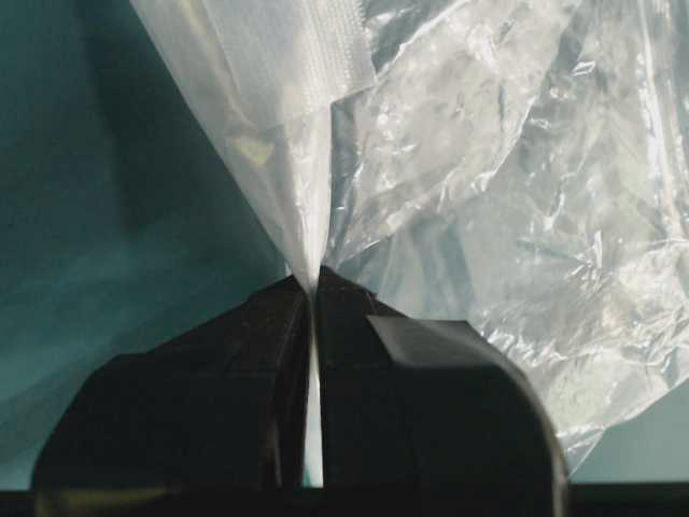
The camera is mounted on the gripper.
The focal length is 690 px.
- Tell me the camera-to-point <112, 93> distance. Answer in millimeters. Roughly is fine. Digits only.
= 137
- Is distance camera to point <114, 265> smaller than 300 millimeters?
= Yes
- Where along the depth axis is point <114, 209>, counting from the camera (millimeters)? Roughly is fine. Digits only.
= 142
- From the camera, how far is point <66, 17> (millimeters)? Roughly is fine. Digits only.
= 129
